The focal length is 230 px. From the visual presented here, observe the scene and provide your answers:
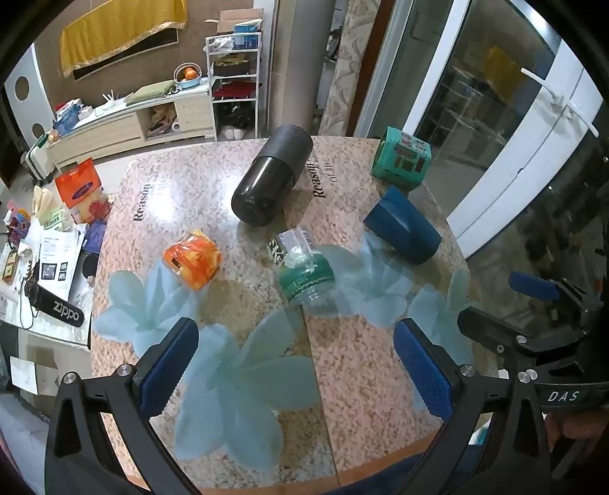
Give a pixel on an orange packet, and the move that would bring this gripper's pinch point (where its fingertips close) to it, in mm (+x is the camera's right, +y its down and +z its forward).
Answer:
(192, 261), offset (-120, -26, 113)

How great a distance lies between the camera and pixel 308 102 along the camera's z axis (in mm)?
1383

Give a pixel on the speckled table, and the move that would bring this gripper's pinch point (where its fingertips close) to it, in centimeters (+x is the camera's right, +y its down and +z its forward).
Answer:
(362, 381), offset (8.0, 12.8, 12.8)

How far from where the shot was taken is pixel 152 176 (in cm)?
37.7

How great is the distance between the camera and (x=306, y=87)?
1264mm

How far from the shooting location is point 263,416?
0.226 m

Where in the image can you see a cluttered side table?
(46, 259)

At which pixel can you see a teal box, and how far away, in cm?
[402, 164], 36.4 cm

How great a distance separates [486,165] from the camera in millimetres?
1917

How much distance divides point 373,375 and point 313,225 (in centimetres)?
23.5

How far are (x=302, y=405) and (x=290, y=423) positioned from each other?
0.091 feet

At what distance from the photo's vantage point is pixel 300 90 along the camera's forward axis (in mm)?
1271

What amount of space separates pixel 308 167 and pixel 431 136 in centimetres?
188.6

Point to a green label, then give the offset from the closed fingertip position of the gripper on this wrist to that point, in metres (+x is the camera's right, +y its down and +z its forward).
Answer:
(303, 272), offset (0.004, -0.014, 0.122)

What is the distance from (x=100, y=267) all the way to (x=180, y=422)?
0.269m

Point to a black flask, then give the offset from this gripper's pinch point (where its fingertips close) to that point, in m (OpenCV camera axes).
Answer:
(272, 181), offset (-0.037, -0.134, 0.181)

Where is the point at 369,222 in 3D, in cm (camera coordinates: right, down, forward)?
(10.5, -4.6, 33.9)

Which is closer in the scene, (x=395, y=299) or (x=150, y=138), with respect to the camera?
(x=395, y=299)

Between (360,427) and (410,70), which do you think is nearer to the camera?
(360,427)

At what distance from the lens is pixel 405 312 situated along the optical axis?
309 millimetres

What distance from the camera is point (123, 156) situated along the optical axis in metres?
1.411

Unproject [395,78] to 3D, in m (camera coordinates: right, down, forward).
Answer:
(0.606, -1.106, 1.079)

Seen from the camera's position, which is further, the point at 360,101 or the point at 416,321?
the point at 360,101
